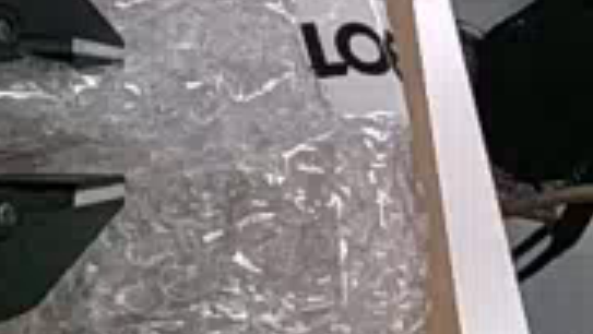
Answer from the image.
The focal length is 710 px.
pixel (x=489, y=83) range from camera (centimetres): 129.3
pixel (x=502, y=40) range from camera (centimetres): 130.6
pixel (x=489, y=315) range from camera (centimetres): 46.9
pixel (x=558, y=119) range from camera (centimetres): 118.6
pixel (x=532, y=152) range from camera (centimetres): 122.2
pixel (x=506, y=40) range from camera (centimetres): 130.1
